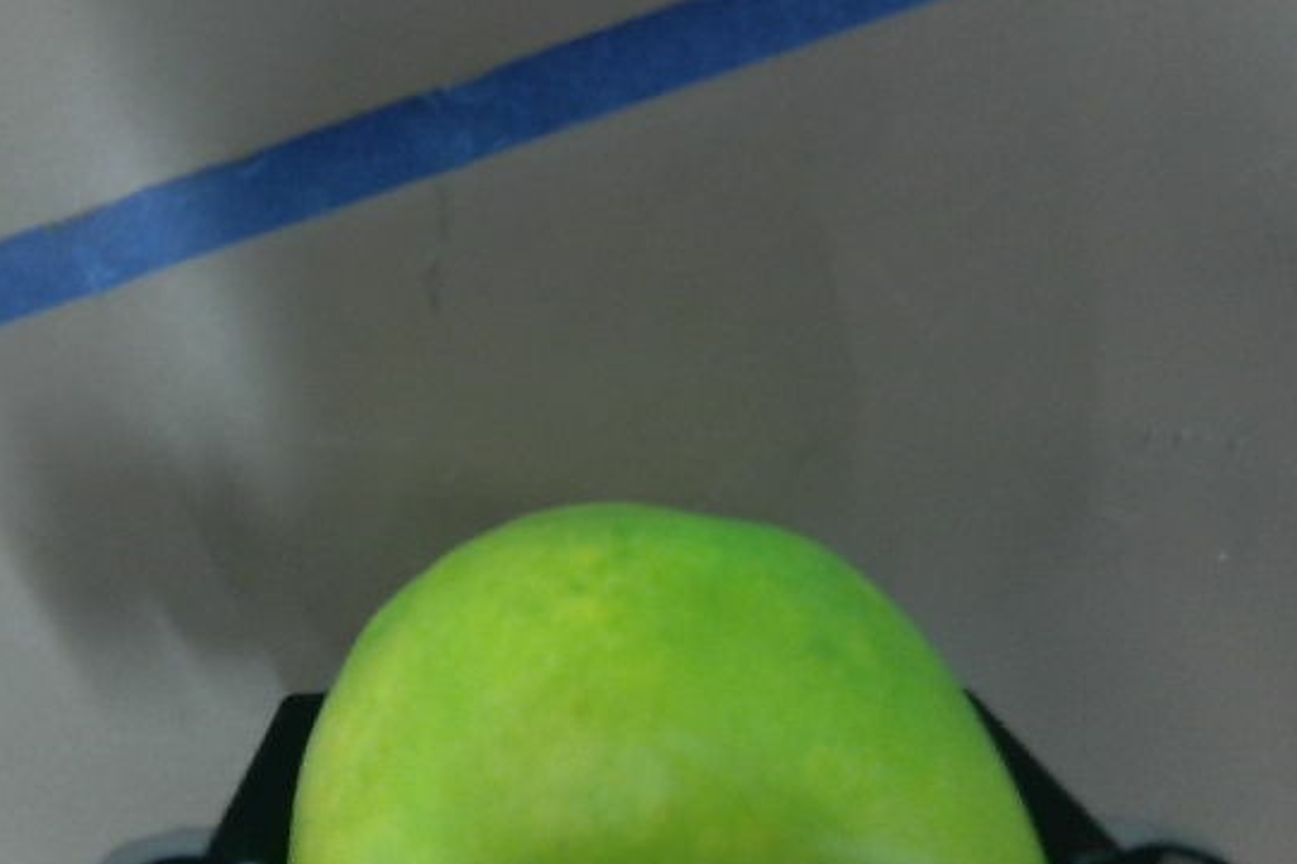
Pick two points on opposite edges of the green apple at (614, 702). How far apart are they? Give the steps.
Real size ≈ 7.5 cm
Edges: (326, 702), (967, 702)
Size in the image = 967 - 326 = 641 px
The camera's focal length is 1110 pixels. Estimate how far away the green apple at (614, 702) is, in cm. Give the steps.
Depth = focal length × real size / size in the image = 1110 × 7.5 / 641 = 13.0 cm
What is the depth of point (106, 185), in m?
0.15
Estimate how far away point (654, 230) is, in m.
0.15
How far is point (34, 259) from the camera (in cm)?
14.8
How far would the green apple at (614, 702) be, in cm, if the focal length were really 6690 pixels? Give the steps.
Depth = focal length × real size / size in the image = 6690 × 7.5 / 641 = 78.3 cm
